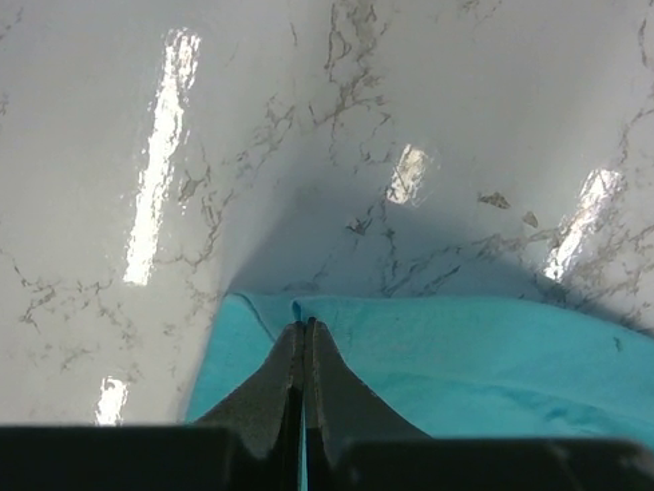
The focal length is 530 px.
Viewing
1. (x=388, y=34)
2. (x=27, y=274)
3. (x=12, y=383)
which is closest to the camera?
(x=388, y=34)

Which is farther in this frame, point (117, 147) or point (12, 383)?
point (12, 383)

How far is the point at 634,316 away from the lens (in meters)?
0.267

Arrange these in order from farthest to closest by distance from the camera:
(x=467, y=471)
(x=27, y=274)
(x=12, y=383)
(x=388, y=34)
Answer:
(x=12, y=383)
(x=27, y=274)
(x=388, y=34)
(x=467, y=471)

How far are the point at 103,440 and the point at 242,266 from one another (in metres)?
0.202

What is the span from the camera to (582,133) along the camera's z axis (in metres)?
0.225

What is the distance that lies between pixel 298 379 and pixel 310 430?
0.025m

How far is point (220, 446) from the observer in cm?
3.4

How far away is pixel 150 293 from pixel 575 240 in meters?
0.197

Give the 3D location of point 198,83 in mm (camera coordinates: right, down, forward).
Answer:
(-49, -62, 201)

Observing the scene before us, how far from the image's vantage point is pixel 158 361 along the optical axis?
0.248 metres

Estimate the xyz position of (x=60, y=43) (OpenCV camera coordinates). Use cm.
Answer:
(-9.7, -7.4, 19.0)

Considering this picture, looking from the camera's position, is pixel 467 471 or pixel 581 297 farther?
pixel 581 297

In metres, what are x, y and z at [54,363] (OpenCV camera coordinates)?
(-0.130, 0.056, 0.242)

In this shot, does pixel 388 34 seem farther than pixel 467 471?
Yes

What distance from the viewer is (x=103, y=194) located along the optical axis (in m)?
0.214

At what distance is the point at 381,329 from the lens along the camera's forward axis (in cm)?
24.4

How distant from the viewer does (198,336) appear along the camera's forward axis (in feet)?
0.803

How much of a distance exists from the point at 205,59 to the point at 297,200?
0.066 metres

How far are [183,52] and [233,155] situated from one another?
0.139 feet

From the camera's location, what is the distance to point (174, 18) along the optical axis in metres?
0.191

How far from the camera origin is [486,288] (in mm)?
251

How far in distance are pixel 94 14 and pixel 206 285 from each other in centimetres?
11.5
